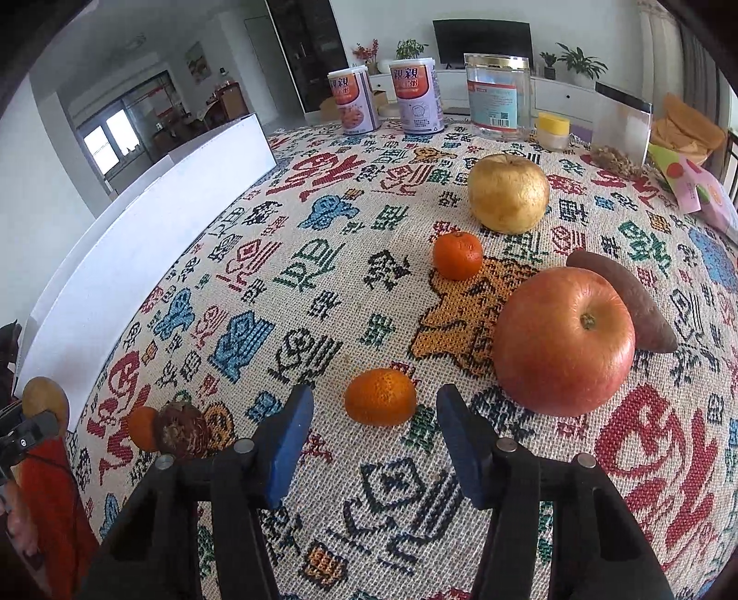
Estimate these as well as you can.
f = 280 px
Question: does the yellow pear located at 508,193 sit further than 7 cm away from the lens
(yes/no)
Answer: yes

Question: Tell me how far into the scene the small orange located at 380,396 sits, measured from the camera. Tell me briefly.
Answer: Roughly 11.3 cm.

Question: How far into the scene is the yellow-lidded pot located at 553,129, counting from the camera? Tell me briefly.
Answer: That's 24.9 cm.

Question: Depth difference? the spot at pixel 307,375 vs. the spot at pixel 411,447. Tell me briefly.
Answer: 3.4 cm, approximately.

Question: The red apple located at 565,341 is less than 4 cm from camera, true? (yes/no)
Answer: no

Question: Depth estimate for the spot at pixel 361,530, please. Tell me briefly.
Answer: It's about 10.3 cm away.

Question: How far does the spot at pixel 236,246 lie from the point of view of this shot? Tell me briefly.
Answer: It's roughly 26.3 cm from the lens.

